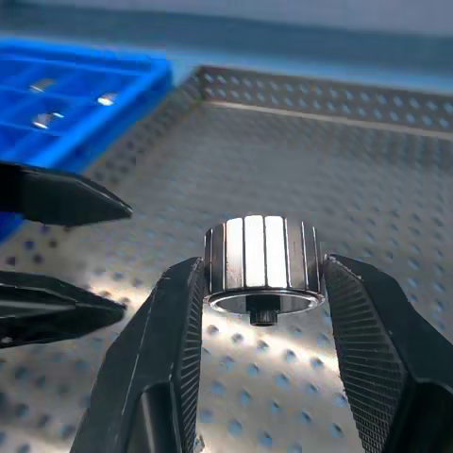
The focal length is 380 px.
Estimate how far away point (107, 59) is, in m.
0.401
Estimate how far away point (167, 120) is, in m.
0.375
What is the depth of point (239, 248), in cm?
10.1
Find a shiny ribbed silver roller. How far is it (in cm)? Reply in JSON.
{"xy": [262, 259], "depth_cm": 9.7}
